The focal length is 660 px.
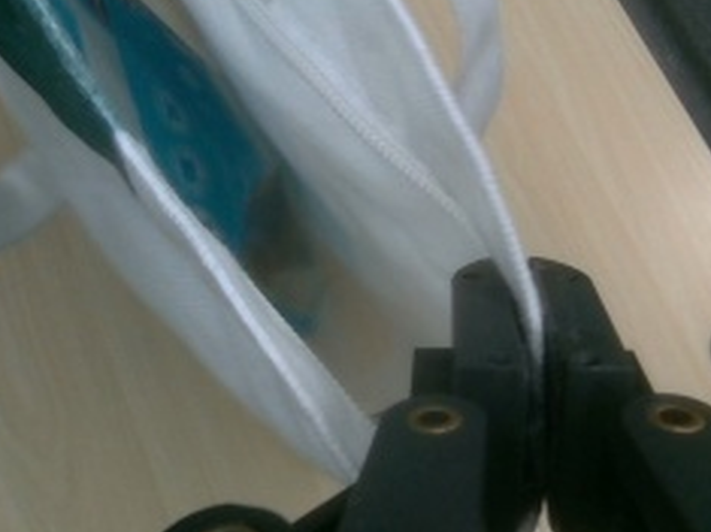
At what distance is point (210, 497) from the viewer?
0.392m

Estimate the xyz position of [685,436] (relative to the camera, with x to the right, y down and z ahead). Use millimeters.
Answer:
(33, 17, 62)

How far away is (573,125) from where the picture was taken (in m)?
0.519

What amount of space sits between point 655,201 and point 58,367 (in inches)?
17.24

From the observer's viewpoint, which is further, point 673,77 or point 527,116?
point 673,77

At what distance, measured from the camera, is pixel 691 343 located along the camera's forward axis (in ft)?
1.538

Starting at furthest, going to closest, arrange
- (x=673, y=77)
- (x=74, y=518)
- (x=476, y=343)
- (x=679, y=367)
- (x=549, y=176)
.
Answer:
1. (x=673, y=77)
2. (x=549, y=176)
3. (x=679, y=367)
4. (x=74, y=518)
5. (x=476, y=343)

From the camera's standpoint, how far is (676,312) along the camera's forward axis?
475mm

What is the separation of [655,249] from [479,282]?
447 millimetres

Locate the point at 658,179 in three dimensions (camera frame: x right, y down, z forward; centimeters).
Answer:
(25.0, -7.2, 51.4)

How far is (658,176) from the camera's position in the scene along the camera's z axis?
515 millimetres

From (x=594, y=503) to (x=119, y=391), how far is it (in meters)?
0.371

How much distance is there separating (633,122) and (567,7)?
12.2 cm

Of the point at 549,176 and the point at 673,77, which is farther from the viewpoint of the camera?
the point at 673,77

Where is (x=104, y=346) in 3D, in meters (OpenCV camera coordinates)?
(-0.146, 0.047, 0.414)

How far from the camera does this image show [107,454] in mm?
394

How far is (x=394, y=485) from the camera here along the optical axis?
6.0 cm

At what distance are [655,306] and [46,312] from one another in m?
0.411

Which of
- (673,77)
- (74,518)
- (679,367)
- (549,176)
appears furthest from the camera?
(673,77)

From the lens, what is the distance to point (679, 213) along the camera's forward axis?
1.660ft

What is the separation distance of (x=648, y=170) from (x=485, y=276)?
0.475 m

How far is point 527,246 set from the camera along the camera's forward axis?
475 millimetres

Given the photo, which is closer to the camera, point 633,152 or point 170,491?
point 170,491
